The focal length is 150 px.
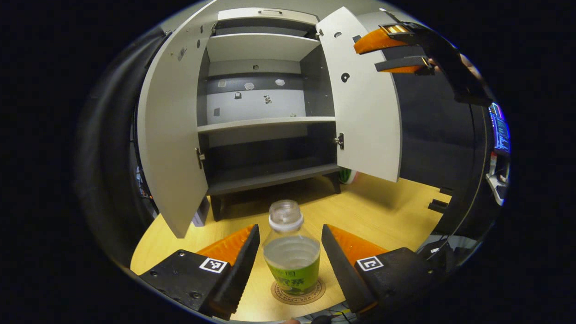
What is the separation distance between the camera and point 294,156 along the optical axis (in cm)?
70.8

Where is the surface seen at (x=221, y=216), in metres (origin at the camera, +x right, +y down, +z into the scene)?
(-0.229, 0.210, 0.436)

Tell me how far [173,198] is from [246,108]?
0.55 metres

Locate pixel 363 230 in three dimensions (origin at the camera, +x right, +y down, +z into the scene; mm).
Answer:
(198, 206, 313)

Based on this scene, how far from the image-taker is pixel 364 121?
14.08 inches

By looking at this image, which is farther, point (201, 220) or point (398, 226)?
point (201, 220)

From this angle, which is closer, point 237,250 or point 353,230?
point 237,250

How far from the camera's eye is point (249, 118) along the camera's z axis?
621 millimetres

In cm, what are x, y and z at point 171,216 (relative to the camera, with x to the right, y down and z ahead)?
(-16.5, 8.6, 14.5)

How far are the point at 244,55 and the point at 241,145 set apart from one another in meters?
0.51

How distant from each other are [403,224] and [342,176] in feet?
1.11

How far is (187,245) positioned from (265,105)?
27.36 inches

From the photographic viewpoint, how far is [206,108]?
1.740ft

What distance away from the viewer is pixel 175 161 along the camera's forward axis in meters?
0.20

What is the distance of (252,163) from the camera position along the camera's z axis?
0.65m

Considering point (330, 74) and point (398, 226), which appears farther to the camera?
point (330, 74)

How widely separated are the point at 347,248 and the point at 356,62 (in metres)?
0.49

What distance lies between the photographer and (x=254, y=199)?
21.29 inches

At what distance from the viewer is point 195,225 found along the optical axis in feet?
1.21

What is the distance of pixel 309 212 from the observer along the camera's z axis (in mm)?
439

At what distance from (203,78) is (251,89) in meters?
0.24

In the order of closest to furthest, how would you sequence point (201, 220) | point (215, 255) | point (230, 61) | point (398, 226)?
point (215, 255)
point (398, 226)
point (201, 220)
point (230, 61)

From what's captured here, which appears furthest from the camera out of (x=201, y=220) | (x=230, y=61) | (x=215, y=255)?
(x=230, y=61)
